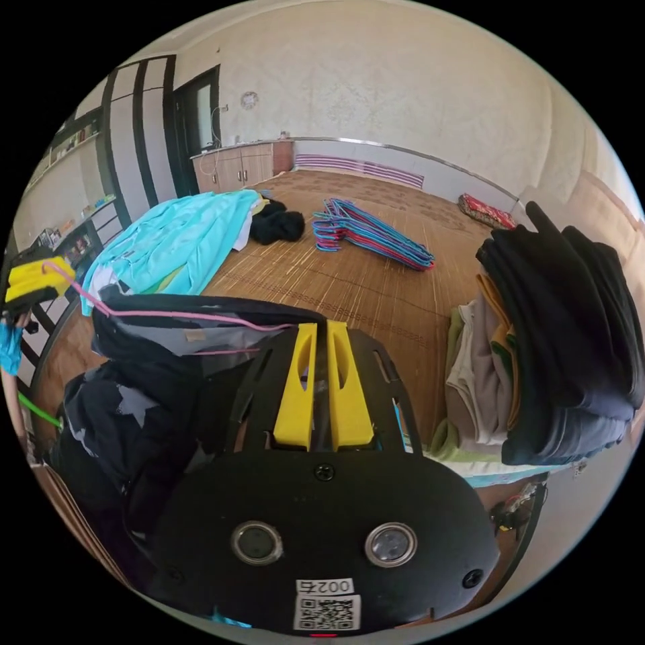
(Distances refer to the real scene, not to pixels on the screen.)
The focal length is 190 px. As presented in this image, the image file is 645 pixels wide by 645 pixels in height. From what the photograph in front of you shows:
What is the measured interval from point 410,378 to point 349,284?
28.1cm

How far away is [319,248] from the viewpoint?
58.9cm

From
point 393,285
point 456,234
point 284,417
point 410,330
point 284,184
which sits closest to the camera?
point 284,417

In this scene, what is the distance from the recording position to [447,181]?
1.435m

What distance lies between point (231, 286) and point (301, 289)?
188 millimetres

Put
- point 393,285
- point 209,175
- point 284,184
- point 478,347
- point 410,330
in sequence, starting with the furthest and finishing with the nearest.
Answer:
point 209,175
point 284,184
point 393,285
point 410,330
point 478,347

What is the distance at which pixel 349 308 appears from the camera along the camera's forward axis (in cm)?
43.6

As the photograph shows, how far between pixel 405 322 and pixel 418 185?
6.918ft

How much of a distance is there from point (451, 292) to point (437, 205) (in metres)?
1.380

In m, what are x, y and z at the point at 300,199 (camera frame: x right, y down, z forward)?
(-0.147, -0.755, 0.986)

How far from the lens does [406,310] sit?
1.476 feet

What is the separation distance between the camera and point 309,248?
23.32 inches

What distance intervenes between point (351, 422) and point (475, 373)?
0.323 m

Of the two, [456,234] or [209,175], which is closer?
[456,234]

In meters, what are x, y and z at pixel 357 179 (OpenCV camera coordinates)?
(0.343, -1.514, 1.604)

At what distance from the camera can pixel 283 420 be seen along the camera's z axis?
0.063m

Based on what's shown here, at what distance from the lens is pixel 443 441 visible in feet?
0.789

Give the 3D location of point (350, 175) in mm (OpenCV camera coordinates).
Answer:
(290, -1693, 1732)

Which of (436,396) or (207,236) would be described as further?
(207,236)

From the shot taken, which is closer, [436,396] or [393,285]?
[436,396]

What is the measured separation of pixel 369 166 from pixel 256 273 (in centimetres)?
209.9

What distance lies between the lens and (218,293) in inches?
17.12

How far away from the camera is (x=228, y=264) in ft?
1.691
